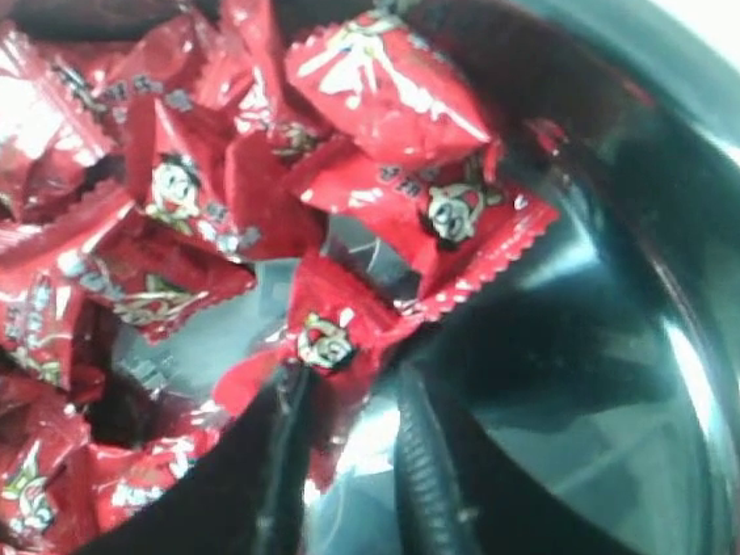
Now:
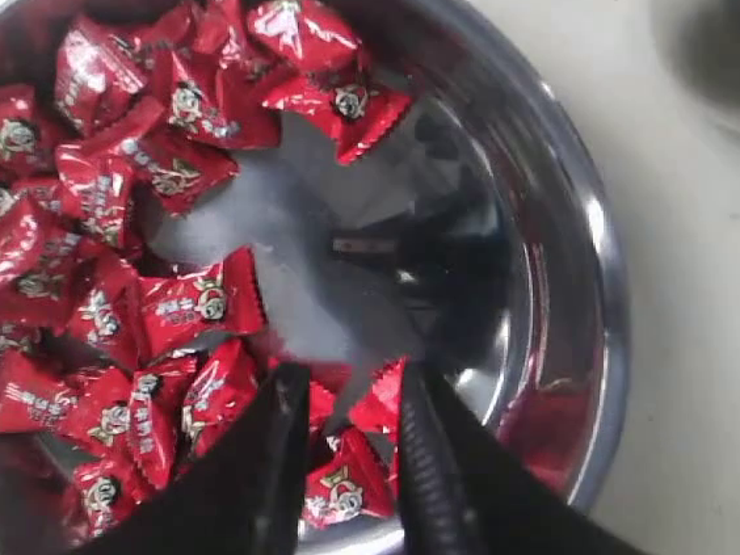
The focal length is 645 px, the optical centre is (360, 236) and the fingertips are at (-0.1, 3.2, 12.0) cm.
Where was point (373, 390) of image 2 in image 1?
out of view
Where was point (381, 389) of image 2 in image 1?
out of view
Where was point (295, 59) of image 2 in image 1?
[367, 140]
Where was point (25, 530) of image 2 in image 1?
out of view
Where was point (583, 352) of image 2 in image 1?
out of view
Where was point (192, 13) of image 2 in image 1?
[196, 33]
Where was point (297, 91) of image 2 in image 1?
[362, 184]
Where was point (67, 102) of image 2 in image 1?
out of view
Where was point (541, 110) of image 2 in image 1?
out of view
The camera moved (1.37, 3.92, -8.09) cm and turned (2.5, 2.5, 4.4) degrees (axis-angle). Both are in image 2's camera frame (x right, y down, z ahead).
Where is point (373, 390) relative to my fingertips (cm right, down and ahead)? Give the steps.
Same point in image 1: out of view, so can't triangulate
Depth ~ 20.7 cm
Right of the camera = (x - centre x) * depth / focal length = (373 - 360) * 20.7 / 645 = 0.4 cm
Down from the camera = (y - centre y) * depth / focal length = (390 - 236) * 20.7 / 645 = 4.9 cm
Offset = (right, down, depth) - fingertips = (0.4, 4.9, 20.7) - (-0.1, 3.2, 12.0) = (0.5, 1.7, 8.7) cm
Between the fingers? no
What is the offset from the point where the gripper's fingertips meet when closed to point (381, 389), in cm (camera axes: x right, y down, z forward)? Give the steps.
Same point in image 1: out of view, so can't triangulate
Depth ~ 20.6 cm
Right of the camera = (x - centre x) * depth / focal length = (381 - 360) * 20.6 / 645 = 0.7 cm
Down from the camera = (y - centre y) * depth / focal length = (389 - 236) * 20.6 / 645 = 4.9 cm
Offset = (right, down, depth) - fingertips = (0.7, 4.9, 20.6) - (-0.1, 3.2, 12.0) = (0.8, 1.7, 8.6) cm
Between the fingers? no
